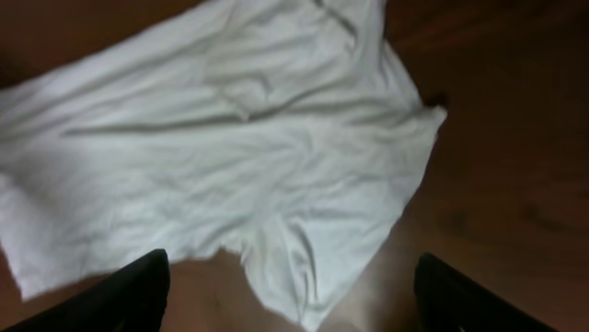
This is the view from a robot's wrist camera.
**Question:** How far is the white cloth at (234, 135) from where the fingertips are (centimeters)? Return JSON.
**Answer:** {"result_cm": 30.5}

